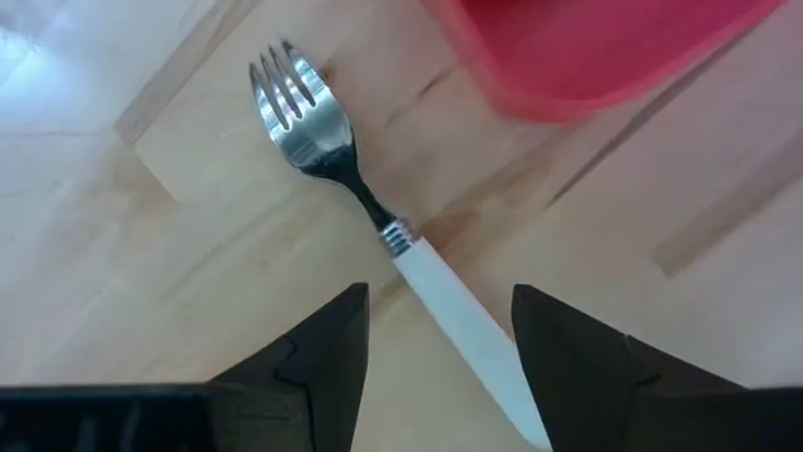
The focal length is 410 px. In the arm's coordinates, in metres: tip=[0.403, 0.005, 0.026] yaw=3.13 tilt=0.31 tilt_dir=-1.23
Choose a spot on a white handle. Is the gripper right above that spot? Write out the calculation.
White handle: pixel (454, 309)
Where the gripper would land: (444, 284)
Gap right in the image ≈ 0.004 m
Gap up in the image ≈ -0.008 m
Image right, in the arm's axes = (cos(yaw), sin(yaw)) = (cos(3.13), sin(3.13)) = (-1.000, 0.012)
Image up, in the arm's axes = (-sin(yaw), cos(yaw)) = (-0.012, -1.000)
Move = gap right × image right + gap up × image up = 0.004 × (-1.000, 0.012) + (-0.008) × (-0.012, -1.000) = (-0.004, 0.008) m
Goal = tip + move = (0.403, 0.005) + (-0.004, 0.008) = (0.399, 0.013) m
Distance to move = √((-0.004)² + 0.008²) = 0.009 m
Lined up (within 0.02 m)? 0.009 < 0.02, so yes
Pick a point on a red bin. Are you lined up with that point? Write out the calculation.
Red bin: pixel (602, 50)
Where the gripper would land: (444, 284)
Gap right in the image ≈ 0.050 m
Gap up in the image ≈ 0.074 m
Image right, in the arm's axes = (cos(yaw), sin(yaw)) = (cos(3.13), sin(3.13)) = (-1.000, 0.012)
Image up, in the arm's axes = (-sin(yaw), cos(yaw)) = (-0.012, -1.000)
Move = gap right × image right + gap up × image up = 0.050 × (-1.000, 0.012) + 0.074 × (-0.012, -1.000) = (-0.051, -0.073) m
Goal = tip + move = (0.403, 0.005) + (-0.051, -0.073) = (0.352, -0.068) m
Distance to move = √((-0.051)² + (-0.073)²) = 0.089 m
Lined up (within 0.02 m)? 0.089 ≥ 0.02, so no
